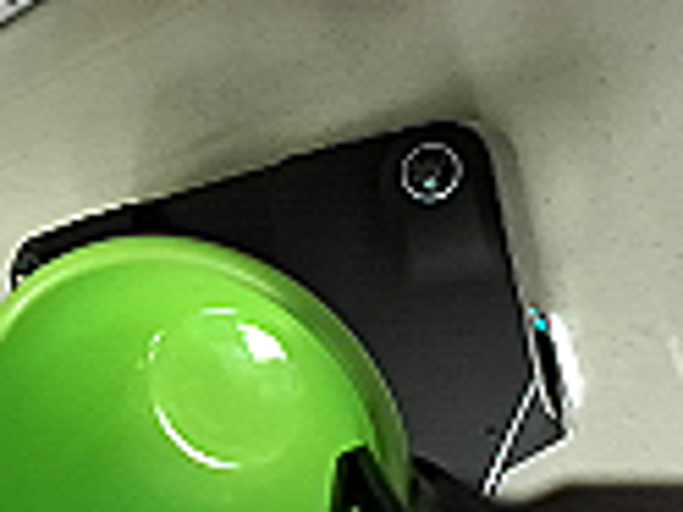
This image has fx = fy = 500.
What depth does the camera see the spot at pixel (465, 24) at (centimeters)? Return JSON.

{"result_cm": 71.9}

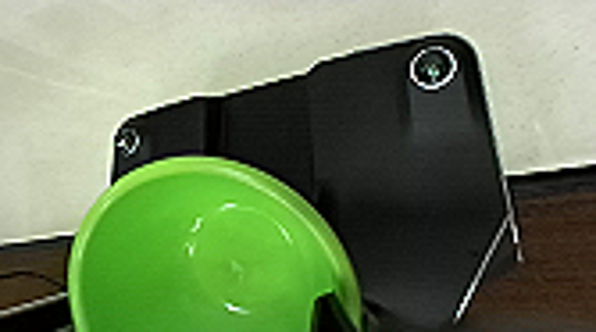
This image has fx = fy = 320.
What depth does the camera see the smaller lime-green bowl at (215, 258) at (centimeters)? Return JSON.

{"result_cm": 17.2}

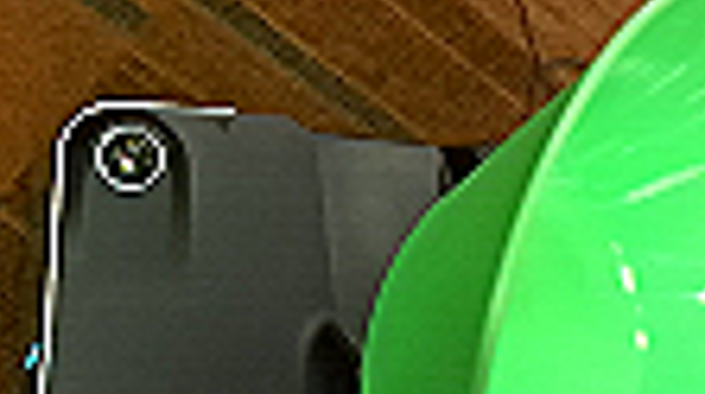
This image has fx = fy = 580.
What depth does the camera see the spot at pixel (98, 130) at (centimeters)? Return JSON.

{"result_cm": 44.8}

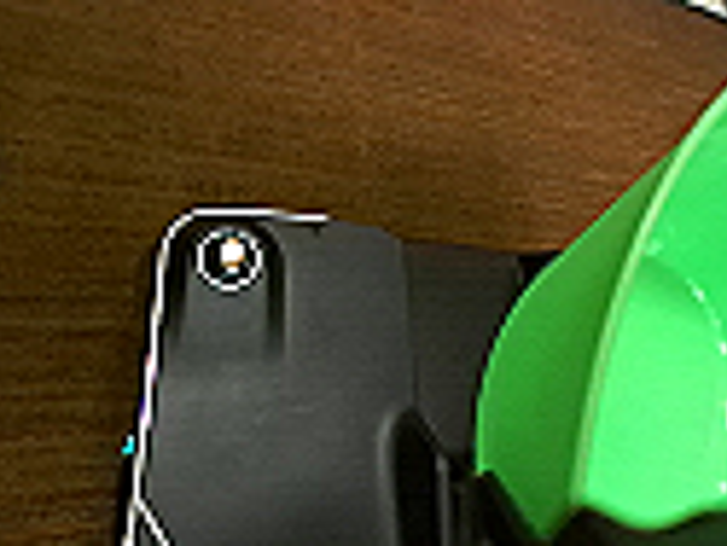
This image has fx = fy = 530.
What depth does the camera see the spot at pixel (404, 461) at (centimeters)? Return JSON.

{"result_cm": 46.2}

